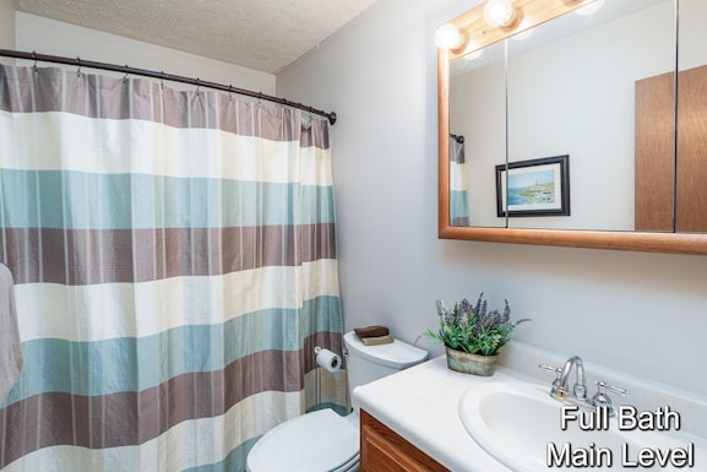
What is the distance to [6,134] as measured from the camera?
1.16 m

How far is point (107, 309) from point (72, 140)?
2.21 ft

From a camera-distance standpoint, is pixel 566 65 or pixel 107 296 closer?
pixel 566 65

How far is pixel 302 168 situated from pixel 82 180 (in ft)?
3.26

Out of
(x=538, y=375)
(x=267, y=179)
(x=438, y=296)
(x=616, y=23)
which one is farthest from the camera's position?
(x=267, y=179)

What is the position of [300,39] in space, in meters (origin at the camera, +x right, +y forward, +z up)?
(-0.32, 1.96, 1.17)

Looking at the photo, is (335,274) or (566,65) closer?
(566,65)

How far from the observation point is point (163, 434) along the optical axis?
1456 mm

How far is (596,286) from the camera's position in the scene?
1.03 meters

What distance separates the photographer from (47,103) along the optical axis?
1.21 m

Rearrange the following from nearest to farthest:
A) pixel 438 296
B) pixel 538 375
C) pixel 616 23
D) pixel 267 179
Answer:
1. pixel 616 23
2. pixel 538 375
3. pixel 438 296
4. pixel 267 179

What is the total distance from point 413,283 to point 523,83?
899 millimetres

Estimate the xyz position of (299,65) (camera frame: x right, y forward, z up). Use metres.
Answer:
(-0.37, 2.20, 1.14)

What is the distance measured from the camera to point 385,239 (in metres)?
1.68

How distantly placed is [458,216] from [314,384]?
1.35m

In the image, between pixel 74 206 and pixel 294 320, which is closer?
pixel 74 206

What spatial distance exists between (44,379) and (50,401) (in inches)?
3.7

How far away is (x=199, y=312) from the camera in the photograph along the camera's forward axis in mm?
1530

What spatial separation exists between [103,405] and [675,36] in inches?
87.5

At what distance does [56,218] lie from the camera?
124 cm

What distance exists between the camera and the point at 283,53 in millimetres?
2116

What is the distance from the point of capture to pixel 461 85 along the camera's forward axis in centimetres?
128

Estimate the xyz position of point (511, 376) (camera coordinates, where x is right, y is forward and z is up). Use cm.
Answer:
(55, 118, -49)
